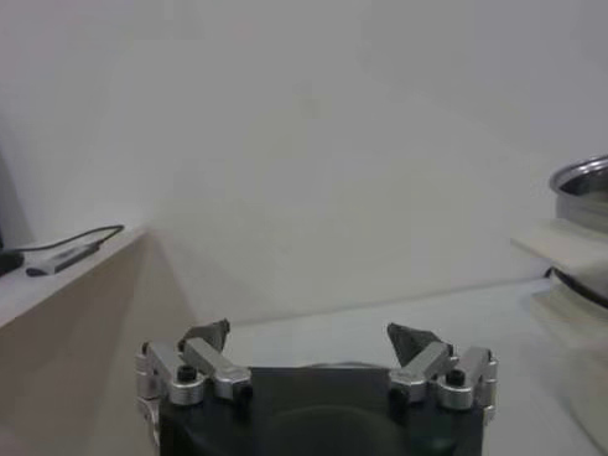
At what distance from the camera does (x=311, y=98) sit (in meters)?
0.601

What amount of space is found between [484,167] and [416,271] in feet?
0.614

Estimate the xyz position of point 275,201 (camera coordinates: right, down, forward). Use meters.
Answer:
(-0.045, -0.042, 0.639)

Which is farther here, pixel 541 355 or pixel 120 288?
pixel 120 288

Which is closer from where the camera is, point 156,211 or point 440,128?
point 440,128

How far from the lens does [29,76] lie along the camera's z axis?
24.05 inches

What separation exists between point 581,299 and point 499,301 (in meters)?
0.307

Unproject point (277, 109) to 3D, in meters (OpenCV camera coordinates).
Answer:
(-0.039, -0.176, 0.606)

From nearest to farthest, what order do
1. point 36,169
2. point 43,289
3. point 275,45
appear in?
point 43,289, point 275,45, point 36,169

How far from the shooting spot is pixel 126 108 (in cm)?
61.6

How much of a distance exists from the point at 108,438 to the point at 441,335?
658mm

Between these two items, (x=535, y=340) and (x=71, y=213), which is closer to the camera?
(x=535, y=340)

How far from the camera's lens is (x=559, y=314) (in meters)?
0.311

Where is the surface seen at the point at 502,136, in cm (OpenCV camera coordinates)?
(29.0, -13.3, 60.1)

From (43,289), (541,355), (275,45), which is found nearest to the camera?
(43,289)

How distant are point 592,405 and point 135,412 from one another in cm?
72.0

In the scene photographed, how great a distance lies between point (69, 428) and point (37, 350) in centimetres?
17.2

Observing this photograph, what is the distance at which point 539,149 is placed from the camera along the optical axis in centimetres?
60.2

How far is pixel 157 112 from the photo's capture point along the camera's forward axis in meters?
0.615

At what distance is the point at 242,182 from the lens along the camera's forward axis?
0.634 meters

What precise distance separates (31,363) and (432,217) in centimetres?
76.1

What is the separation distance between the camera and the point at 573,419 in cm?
37.8

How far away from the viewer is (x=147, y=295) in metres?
0.690
